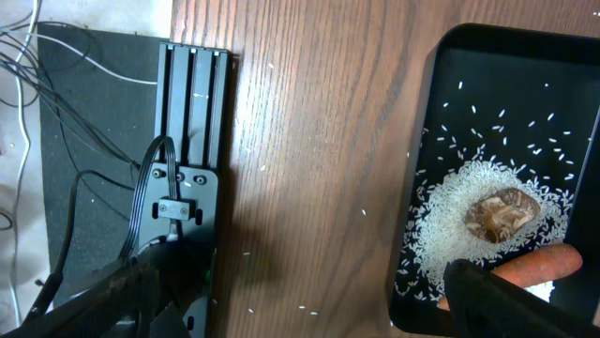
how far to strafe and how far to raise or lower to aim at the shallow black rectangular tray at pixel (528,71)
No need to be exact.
right 20 centimetres; up 3 centimetres
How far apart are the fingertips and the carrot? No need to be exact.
about 30 centimetres
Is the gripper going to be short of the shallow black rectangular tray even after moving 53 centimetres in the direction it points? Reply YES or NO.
NO
